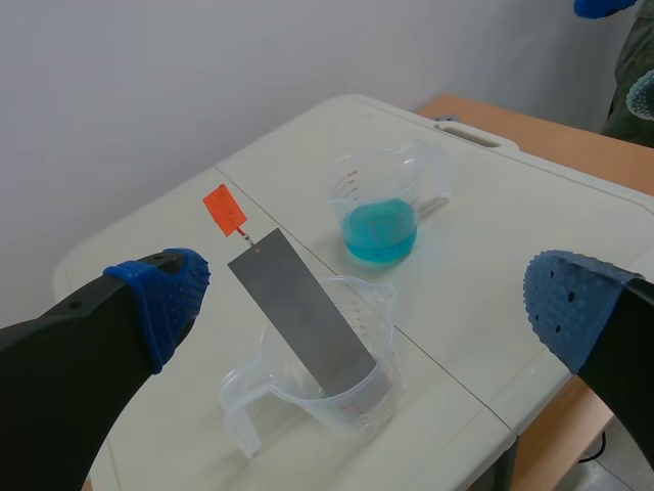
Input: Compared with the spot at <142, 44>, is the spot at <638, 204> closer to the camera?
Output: Yes.
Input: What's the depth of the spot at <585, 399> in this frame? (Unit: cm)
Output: ~45.9 cm.
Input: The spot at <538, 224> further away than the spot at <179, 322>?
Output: Yes.
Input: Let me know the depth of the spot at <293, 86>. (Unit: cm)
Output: ~77.8 cm.
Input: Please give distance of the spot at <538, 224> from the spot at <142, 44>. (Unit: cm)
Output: ~61.5 cm.
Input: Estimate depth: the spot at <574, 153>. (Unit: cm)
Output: ~77.0 cm.
